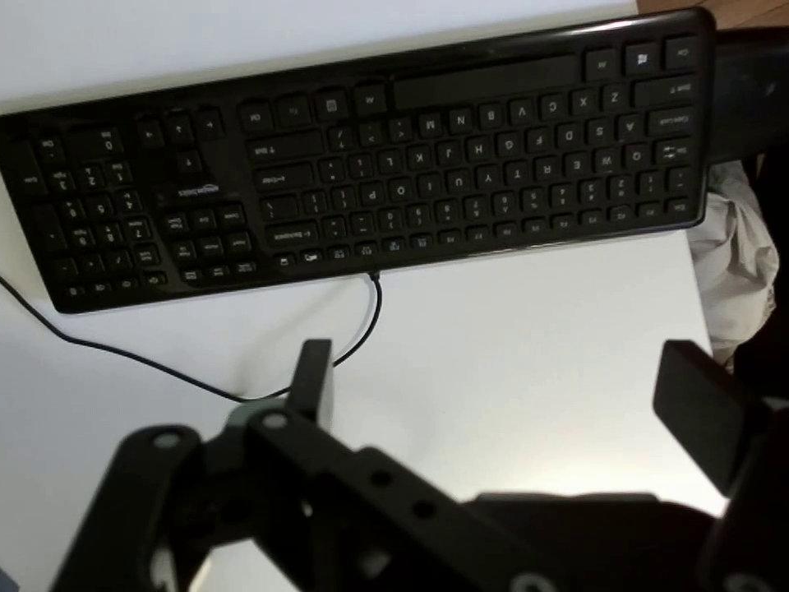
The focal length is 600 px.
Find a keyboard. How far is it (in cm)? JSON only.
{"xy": [469, 149], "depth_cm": 37.9}
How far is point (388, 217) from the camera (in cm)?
39.7
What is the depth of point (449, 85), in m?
0.363
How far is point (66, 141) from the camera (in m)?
0.377
